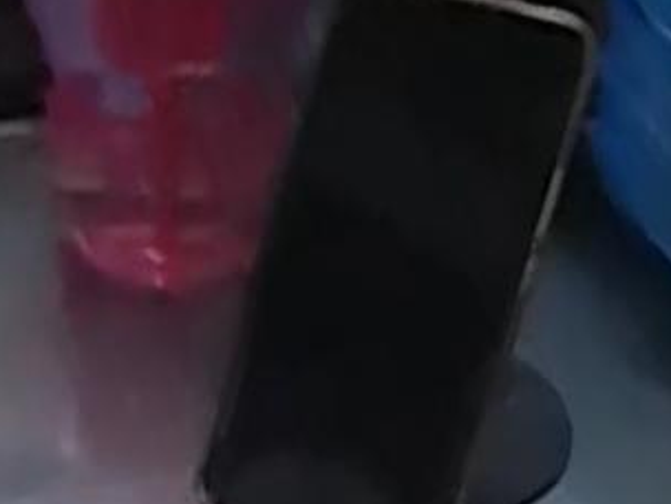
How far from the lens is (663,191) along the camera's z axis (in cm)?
58.4

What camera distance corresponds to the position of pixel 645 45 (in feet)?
1.916

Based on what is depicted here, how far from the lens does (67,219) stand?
625mm

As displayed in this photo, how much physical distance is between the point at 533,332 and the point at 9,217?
224mm

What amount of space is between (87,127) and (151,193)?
114 mm

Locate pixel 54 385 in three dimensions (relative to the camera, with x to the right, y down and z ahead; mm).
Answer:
(-99, 47, 580)

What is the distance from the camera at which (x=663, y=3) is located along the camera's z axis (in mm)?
570

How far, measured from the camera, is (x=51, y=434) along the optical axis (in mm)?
601

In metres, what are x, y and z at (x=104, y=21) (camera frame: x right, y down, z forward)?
(-0.081, -0.080, 0.586)

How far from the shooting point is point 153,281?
2.011 feet

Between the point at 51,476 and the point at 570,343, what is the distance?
8.21 inches

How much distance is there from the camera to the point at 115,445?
624 millimetres

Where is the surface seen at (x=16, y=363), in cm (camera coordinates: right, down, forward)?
(-11.1, 3.9, 57.0)

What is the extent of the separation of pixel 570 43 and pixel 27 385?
0.241 meters

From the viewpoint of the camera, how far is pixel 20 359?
56.8cm

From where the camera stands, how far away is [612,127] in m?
0.620

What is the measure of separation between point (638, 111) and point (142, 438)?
0.228 metres
